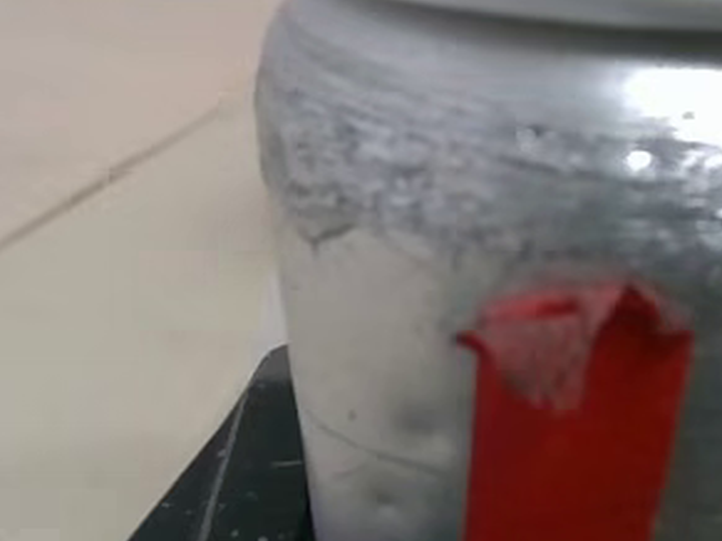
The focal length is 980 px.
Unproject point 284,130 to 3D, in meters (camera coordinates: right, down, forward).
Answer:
(-0.005, -0.009, 0.061)

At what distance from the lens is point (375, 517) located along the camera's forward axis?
0.058 meters

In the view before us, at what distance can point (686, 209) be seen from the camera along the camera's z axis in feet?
0.171

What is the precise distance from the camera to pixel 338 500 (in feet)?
0.198

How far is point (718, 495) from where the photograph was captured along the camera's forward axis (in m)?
0.052

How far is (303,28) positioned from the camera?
0.061m

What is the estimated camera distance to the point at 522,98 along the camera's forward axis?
0.054m

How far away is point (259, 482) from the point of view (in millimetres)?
69

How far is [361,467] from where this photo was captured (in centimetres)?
5.8

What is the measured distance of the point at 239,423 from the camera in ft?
0.244
